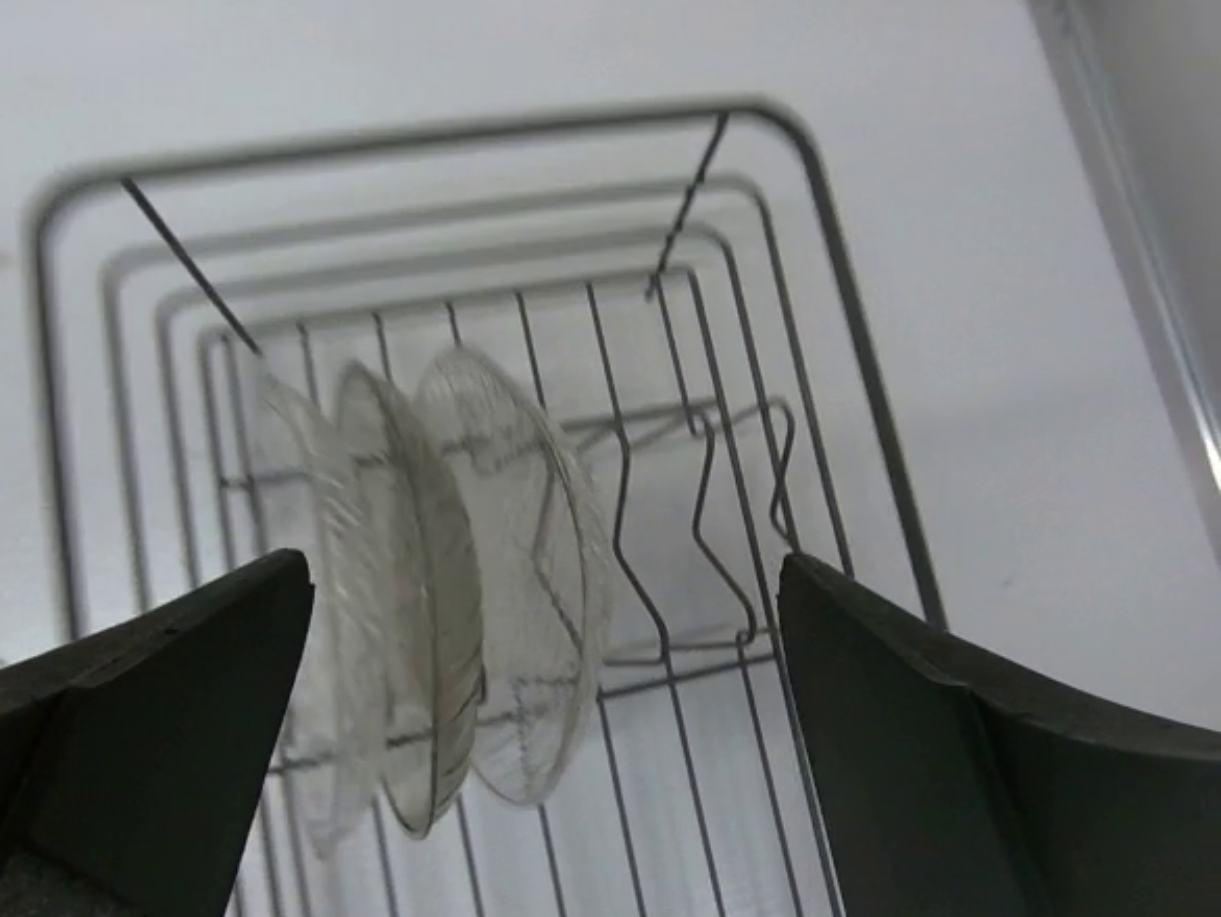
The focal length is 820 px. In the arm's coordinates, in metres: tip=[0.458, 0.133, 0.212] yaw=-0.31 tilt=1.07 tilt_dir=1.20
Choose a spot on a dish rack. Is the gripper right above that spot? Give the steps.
Dish rack: pixel (640, 296)
Spot straight below the gripper: (512, 603)
Error right in the image ~ 0.056 m
Error up in the image ~ 0.139 m
Image right, in the arm's axes = (cos(yaw), sin(yaw)) = (cos(-0.31), sin(-0.31)) = (0.952, -0.305)
Image up, in the arm's axes = (-sin(yaw), cos(yaw)) = (0.305, 0.952)
Move = error right * image right + error up * image up = 0.056 * (0.952, -0.305) + 0.139 * (0.305, 0.952) = (0.096, 0.115) m
Goal = tip + move = (0.458, 0.133) + (0.096, 0.115) = (0.554, 0.248) m
Distance to move = sqrt(0.096**2 + 0.115**2) = 0.150 m
Lined up (within 0.02 m)? 0.150 >= 0.02, so no
